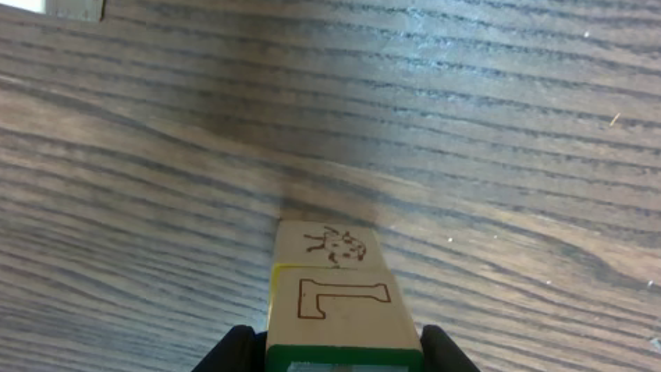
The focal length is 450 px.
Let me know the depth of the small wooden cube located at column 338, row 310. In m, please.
0.095 m

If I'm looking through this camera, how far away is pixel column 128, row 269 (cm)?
14.1 cm

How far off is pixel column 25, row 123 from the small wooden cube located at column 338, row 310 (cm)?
10.5 cm

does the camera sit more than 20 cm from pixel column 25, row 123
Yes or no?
no

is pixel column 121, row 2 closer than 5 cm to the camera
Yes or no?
no

